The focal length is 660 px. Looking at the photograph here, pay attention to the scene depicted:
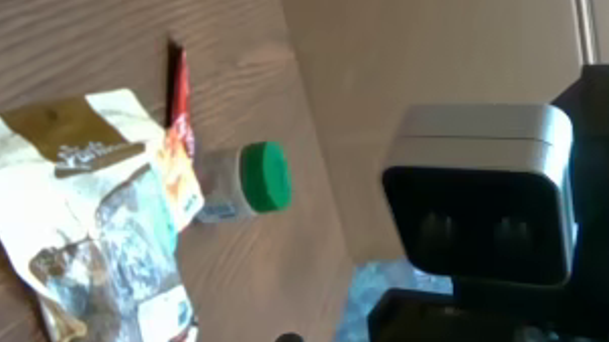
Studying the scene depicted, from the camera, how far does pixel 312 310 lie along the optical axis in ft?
2.97

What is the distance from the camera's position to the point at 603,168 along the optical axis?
0.473 feet

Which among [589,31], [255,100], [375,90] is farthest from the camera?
[375,90]

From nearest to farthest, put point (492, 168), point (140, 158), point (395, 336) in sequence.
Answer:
point (492, 168) → point (395, 336) → point (140, 158)

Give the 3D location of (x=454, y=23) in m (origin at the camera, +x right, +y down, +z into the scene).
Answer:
(0.224, -0.220, 0.950)

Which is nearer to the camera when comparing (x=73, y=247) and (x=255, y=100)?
(x=73, y=247)

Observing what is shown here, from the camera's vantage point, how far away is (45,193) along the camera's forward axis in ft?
1.32

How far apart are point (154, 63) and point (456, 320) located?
0.49 metres

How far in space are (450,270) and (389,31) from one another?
849mm

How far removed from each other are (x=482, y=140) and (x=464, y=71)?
858 mm

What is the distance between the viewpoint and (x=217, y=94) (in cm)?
73.4

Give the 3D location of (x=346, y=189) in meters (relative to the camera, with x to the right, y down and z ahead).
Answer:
(0.073, 0.029, 1.079)

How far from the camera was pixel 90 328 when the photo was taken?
0.44 m

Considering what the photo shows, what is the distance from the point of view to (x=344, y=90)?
102.4 cm

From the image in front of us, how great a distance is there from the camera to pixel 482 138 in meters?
0.14

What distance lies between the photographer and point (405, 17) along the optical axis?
96.5 cm

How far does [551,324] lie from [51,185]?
1.035ft

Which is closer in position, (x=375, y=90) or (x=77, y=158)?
(x=77, y=158)

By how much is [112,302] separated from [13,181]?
0.11m

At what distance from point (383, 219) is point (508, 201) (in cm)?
95.0

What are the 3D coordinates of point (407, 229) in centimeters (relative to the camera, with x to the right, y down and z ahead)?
(2.6, 1.4, 16.1)

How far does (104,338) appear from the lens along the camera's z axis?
440 millimetres

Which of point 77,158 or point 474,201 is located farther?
point 77,158
